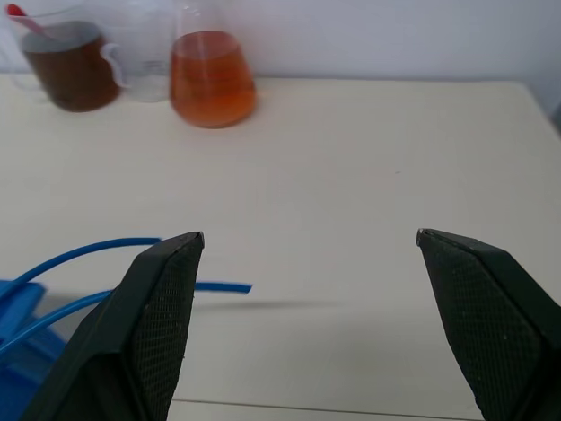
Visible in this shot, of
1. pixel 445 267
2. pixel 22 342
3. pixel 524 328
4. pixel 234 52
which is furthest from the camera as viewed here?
pixel 234 52

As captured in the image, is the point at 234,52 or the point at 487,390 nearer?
the point at 487,390

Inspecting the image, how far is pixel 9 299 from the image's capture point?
0.184m

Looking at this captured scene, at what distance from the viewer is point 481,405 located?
74 mm

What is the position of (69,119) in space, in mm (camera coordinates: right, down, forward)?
(-272, -117, 448)

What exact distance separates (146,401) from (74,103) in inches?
19.18

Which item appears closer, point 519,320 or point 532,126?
point 519,320

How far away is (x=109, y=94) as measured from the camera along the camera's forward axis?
18.21 inches

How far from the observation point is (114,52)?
437 millimetres

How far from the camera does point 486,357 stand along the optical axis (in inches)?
2.82

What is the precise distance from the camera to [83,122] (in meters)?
0.443

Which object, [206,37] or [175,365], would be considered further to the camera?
[206,37]

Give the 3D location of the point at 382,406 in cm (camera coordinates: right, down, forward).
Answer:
(6.0, 11.5, 20.7)

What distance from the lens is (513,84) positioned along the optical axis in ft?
1.593

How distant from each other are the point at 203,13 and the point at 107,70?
0.144 meters

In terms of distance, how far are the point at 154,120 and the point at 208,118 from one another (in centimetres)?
7.6

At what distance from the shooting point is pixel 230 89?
1.348ft

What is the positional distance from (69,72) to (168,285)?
0.456 m

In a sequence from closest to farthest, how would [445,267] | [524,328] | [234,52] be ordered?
[524,328], [445,267], [234,52]

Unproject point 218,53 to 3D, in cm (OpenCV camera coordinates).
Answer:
(-6.9, -17.6, 39.3)

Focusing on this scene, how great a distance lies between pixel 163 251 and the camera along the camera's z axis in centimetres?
7.9

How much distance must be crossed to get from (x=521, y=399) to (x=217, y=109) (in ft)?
1.318
